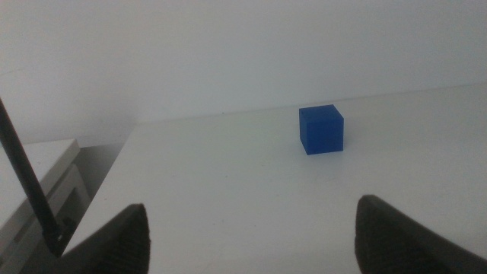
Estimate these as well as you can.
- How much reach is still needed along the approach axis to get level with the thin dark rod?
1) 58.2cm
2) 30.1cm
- 2) 30.1cm
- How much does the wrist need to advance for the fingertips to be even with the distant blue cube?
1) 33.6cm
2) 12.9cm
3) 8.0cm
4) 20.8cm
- 1) 33.6cm
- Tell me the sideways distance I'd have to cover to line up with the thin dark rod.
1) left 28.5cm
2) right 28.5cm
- 1) left 28.5cm
